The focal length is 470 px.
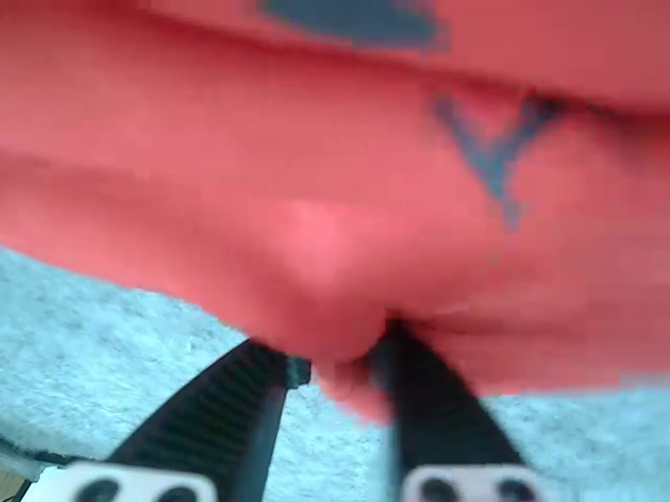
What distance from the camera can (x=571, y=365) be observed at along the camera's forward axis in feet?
0.344

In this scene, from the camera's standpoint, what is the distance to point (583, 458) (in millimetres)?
136

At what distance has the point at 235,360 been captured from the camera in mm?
110

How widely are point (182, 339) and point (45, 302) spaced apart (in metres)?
0.040

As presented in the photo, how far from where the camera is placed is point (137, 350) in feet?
0.468

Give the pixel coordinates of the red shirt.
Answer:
(335, 210)

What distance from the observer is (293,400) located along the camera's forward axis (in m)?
0.146

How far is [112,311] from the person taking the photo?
0.130 m

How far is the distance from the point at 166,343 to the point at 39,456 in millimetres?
160

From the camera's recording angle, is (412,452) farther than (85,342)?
No

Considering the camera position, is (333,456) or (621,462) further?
(333,456)

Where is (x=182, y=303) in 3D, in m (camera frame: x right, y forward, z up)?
(-0.042, 0.121, -0.013)

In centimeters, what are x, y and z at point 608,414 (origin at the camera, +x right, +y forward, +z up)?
(6.6, 11.8, -4.1)

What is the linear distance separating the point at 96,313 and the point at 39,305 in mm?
19

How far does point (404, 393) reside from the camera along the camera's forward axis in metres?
0.097

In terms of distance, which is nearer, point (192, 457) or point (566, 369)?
point (192, 457)

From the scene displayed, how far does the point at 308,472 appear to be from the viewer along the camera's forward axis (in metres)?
0.184

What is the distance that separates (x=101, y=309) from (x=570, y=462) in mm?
141
